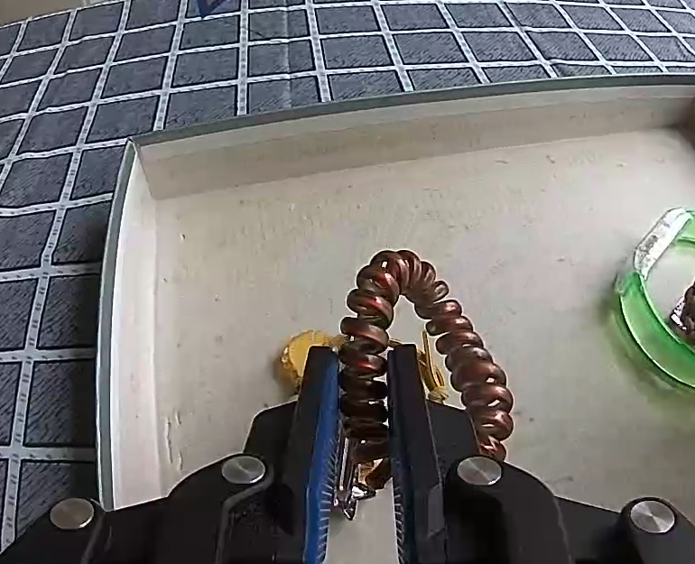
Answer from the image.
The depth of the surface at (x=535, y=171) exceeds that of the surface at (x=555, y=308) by 4.2 cm.
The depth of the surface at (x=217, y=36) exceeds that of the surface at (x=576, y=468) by 15.3 cm.
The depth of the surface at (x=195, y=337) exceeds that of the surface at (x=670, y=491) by 4.0 cm.
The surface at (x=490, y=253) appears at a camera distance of 20.7 cm.
